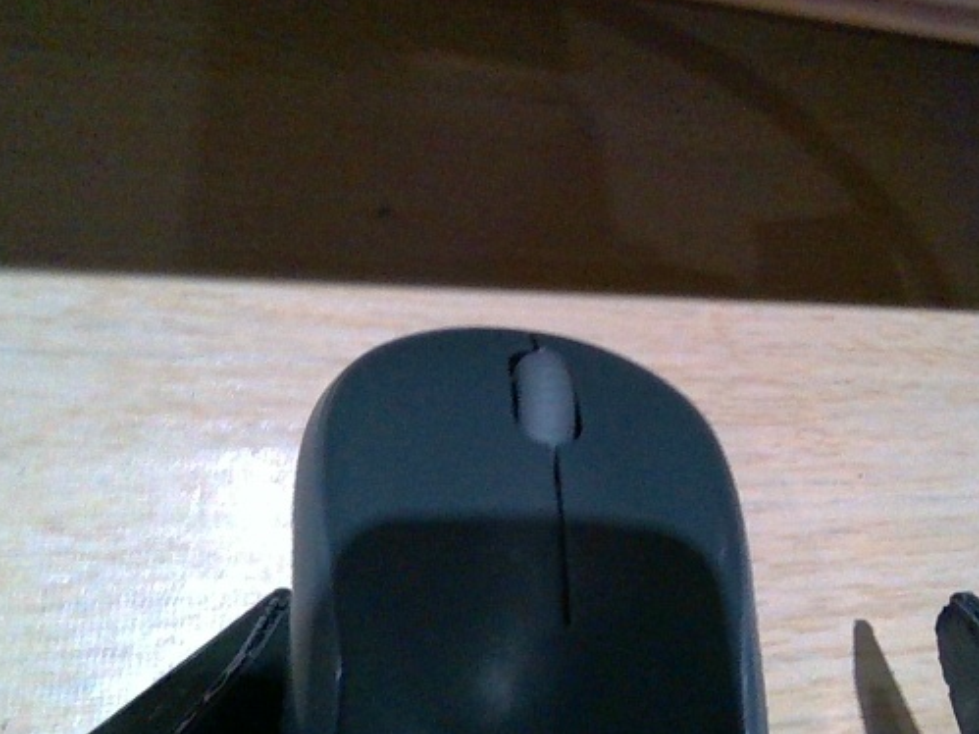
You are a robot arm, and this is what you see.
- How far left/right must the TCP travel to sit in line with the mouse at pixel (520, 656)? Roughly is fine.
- left by 11 millimeters
